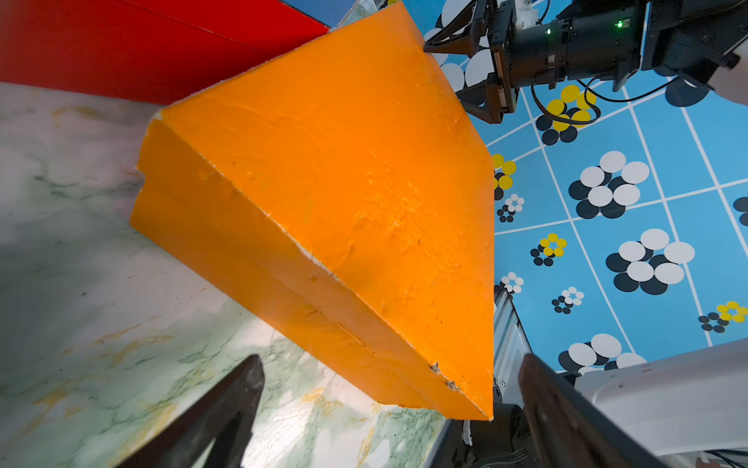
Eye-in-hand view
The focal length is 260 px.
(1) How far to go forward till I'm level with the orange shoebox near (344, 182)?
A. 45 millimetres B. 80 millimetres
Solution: B. 80 millimetres
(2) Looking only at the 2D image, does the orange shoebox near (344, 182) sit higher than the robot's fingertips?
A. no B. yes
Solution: B. yes
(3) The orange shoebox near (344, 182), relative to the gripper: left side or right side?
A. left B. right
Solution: A. left
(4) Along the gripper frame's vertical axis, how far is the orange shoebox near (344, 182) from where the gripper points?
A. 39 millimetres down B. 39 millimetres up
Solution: B. 39 millimetres up
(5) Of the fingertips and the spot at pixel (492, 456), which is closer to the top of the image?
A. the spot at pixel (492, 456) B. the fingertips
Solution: B. the fingertips
